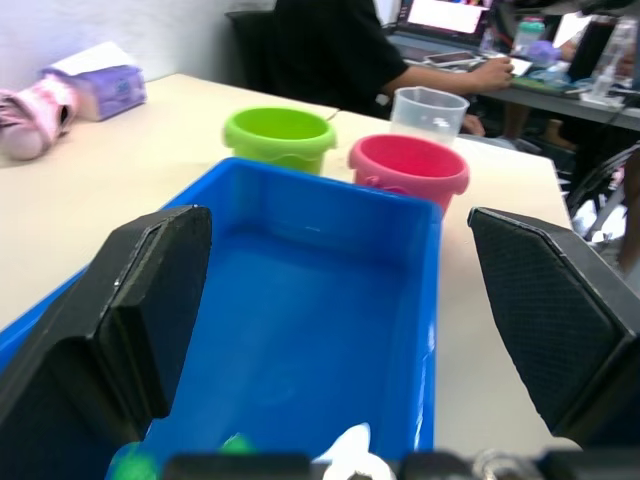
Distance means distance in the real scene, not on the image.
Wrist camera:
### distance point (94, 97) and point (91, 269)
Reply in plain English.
I'd say 651 millimetres.

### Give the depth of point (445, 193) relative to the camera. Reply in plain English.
367 millimetres.

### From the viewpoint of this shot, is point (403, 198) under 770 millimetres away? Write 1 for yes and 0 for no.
1

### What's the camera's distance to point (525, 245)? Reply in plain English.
Looks like 76 millimetres.

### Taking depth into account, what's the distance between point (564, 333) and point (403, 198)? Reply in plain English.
The distance is about 279 millimetres.

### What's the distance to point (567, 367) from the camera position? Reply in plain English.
Roughly 64 millimetres from the viewpoint.

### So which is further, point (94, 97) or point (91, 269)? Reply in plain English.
Point (94, 97) is deeper.

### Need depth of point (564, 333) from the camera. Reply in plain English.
The camera is 65 millimetres from point (564, 333).

